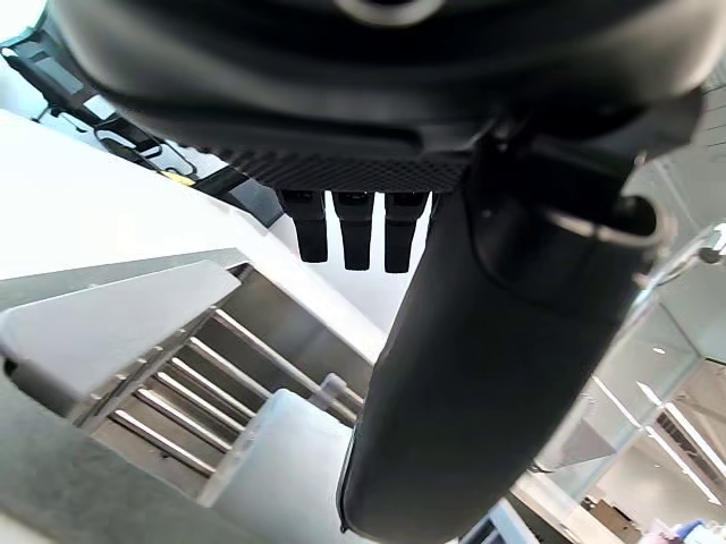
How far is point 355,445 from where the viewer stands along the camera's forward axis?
3.39 inches

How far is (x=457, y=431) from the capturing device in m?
0.07

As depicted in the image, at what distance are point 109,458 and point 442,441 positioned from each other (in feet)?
0.39

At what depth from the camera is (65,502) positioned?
0.298ft

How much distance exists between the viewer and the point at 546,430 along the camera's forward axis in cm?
6.2

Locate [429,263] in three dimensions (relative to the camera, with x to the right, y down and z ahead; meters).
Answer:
(0.009, -0.004, 0.060)

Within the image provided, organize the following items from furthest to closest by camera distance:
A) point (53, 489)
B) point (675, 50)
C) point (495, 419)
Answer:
point (53, 489), point (495, 419), point (675, 50)

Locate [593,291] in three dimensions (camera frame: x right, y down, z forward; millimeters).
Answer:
(30, 1, 49)

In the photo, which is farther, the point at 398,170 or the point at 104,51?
the point at 398,170

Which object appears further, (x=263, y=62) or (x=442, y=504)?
(x=442, y=504)

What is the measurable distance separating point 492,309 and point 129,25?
0.194ft

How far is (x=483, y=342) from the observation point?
2.17 inches

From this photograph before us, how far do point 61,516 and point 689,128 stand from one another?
156 millimetres

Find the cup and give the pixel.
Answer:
(284, 465)

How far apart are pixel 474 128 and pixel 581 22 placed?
1.5 centimetres

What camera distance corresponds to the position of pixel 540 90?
0.04 m

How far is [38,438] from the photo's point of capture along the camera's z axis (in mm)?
98

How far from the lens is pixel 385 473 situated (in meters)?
0.08
